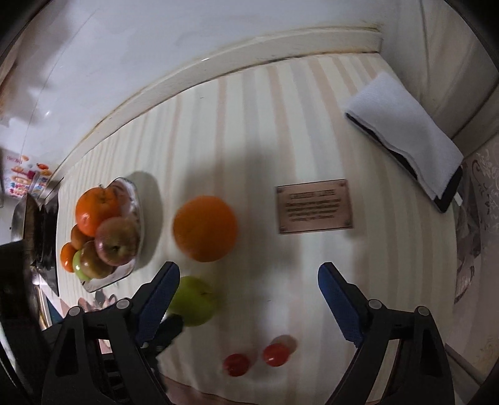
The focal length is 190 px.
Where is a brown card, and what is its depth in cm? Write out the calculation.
Location: (315, 205)
Edges: (311, 182), (316, 231)
Size in pixels = √((316 - 311)² + (231 - 182)²) = 49 px
Actual size ≈ 4.9 cm
Depth = focal length × actual size / size in pixels = 190 × 4.9 / 49 = 19.0 cm
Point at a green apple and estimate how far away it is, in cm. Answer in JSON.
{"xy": [195, 302], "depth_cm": 16.0}
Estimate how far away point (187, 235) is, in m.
0.166
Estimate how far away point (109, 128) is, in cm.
33.2
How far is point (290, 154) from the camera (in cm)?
19.8
